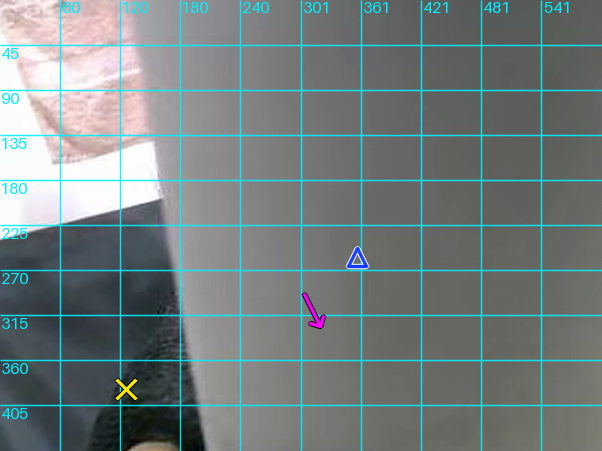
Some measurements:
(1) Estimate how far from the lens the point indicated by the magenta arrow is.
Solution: About 4.9 centimeters from the camera.
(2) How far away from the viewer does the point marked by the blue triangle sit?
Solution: 4.5 centimeters or so.
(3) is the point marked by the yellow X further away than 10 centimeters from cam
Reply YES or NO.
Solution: NO
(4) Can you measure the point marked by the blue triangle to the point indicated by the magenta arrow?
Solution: It comes to 0.7 centimeters.
